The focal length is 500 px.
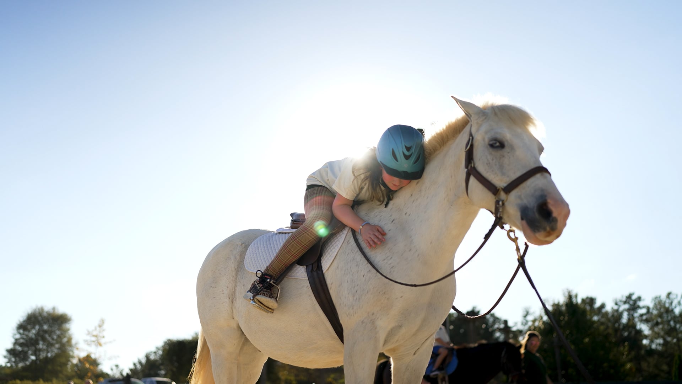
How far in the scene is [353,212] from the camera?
3658 mm

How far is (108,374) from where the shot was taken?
3528 cm

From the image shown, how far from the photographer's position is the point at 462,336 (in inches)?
2987

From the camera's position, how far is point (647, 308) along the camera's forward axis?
65.1 m

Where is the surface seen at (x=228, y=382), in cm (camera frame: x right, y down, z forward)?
(-103, 173, 452)

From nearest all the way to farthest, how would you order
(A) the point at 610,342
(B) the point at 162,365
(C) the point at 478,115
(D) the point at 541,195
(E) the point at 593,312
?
(D) the point at 541,195 → (C) the point at 478,115 → (A) the point at 610,342 → (E) the point at 593,312 → (B) the point at 162,365

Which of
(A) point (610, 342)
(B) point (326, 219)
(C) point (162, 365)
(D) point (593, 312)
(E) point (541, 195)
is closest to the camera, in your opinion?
(E) point (541, 195)

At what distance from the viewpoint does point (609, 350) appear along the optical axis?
128 ft

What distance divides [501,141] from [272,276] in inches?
79.0

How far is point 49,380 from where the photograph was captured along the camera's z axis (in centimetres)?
4334

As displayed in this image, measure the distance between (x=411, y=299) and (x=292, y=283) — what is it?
107cm

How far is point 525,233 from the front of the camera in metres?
2.76

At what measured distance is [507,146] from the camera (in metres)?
2.97

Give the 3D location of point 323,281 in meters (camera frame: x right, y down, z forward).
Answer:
(-0.13, 0.66, 3.65)

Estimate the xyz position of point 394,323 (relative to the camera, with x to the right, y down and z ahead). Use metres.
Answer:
(0.36, 0.87, 3.29)

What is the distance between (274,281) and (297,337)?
1.52 ft

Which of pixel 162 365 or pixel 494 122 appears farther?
pixel 162 365

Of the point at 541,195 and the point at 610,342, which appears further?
the point at 610,342

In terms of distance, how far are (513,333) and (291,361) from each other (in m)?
58.7

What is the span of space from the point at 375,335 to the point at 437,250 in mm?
699

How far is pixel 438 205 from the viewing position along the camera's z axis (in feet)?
11.1

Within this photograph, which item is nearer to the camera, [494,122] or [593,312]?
[494,122]

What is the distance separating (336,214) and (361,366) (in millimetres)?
1077
